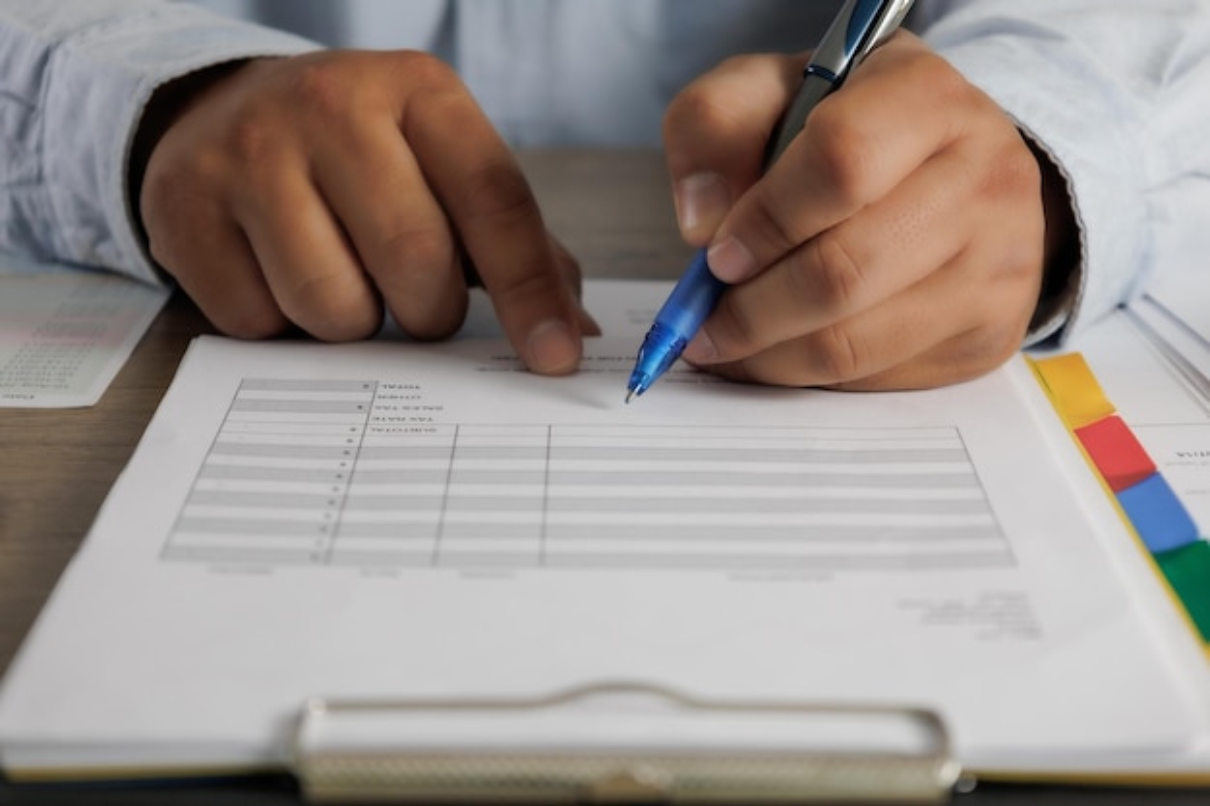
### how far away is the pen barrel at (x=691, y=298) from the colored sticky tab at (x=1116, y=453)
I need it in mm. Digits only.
115

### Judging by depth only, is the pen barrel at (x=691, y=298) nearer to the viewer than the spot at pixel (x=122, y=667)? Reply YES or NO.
NO

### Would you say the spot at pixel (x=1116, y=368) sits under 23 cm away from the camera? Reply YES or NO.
NO

